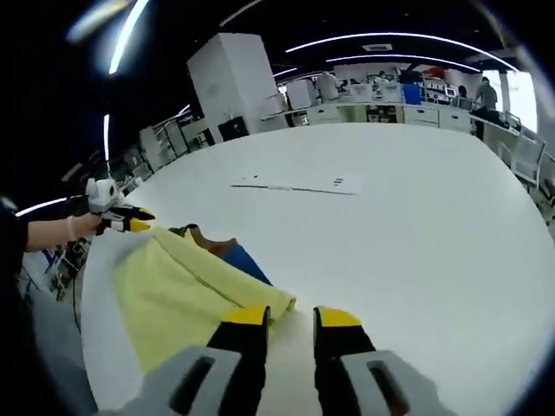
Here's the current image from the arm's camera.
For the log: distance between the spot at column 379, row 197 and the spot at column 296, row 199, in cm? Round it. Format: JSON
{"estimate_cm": 13}
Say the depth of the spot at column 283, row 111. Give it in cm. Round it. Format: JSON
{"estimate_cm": 214}
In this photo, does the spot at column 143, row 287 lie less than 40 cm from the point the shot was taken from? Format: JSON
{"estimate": true}
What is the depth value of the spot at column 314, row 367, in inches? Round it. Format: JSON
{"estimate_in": 4}
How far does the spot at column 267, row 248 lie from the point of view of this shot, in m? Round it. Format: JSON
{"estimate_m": 0.23}
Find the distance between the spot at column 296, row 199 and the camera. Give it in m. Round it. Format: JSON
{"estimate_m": 0.30}
